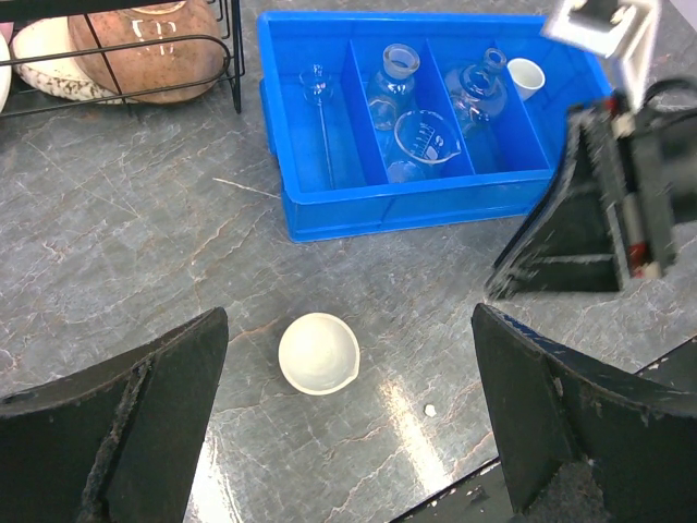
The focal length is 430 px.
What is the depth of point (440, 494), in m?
0.342
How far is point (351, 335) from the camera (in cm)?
35.2
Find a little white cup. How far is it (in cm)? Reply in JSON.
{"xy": [526, 73], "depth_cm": 48.0}
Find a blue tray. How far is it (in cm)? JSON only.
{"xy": [497, 180], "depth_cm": 35.2}
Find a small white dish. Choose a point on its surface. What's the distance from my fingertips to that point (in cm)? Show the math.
Where the fingertips would meet: pixel (349, 316), depth ≈ 14.9 cm
Small white dish: pixel (318, 349), depth ≈ 35.1 cm
Ahead = object depth − fingertip depth = 35.1 − 14.9 = 20.2 cm
Right of the fingertips ≈ -2.8 cm
Down from the fingertips ≈ 5.2 cm
Total distance = √(ahead² + right² + down²) = √(20.2² + (-2.8)² + 5.2²) = 21.0 cm
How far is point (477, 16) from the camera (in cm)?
42.9
